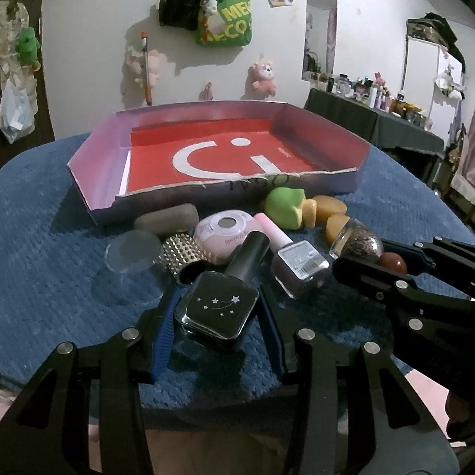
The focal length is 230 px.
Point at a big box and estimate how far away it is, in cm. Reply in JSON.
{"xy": [102, 175], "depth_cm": 23.2}
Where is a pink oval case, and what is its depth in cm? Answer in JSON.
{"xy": [226, 234], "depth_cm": 16.0}
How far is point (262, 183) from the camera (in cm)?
19.7
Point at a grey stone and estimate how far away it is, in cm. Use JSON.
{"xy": [166, 219], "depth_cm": 15.8}
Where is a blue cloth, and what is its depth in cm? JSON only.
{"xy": [36, 263], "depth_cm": 16.0}
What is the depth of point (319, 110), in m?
1.32
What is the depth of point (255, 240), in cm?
13.9
